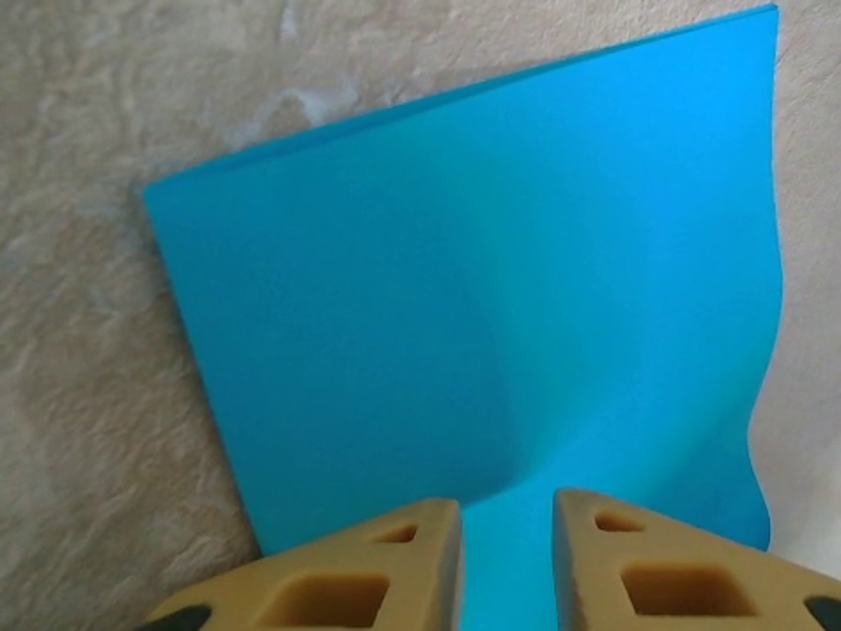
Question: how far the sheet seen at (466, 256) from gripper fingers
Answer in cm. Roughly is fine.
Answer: 4

